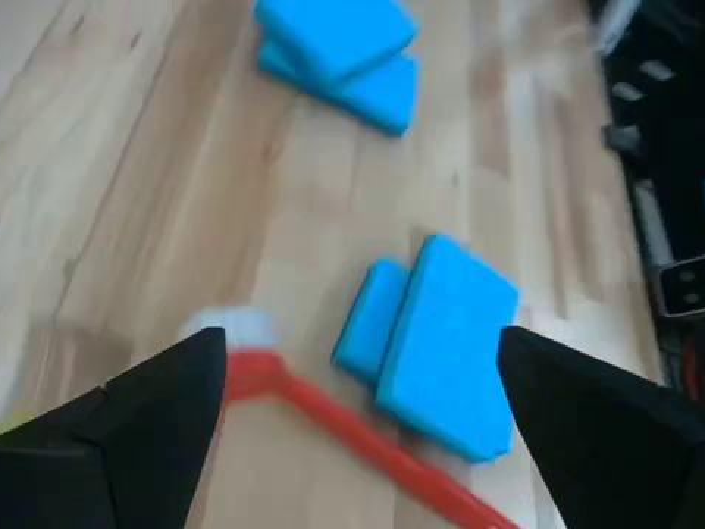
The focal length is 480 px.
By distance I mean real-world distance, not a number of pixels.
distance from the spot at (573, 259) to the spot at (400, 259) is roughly 16.2 centimetres
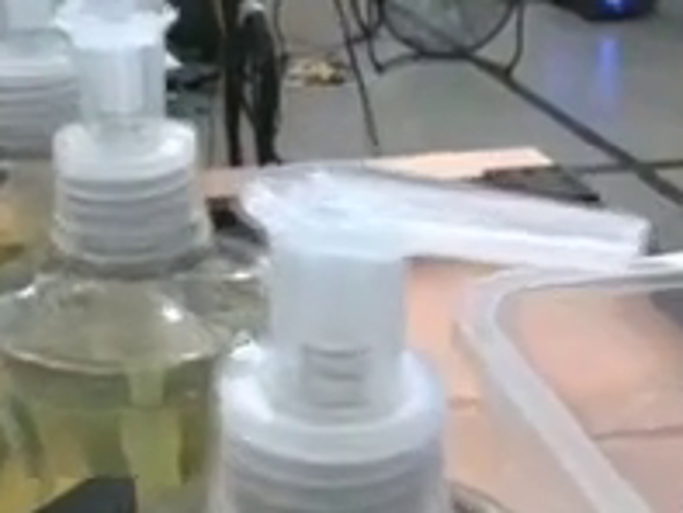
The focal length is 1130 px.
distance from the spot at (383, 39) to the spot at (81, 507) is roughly 503.7 centimetres
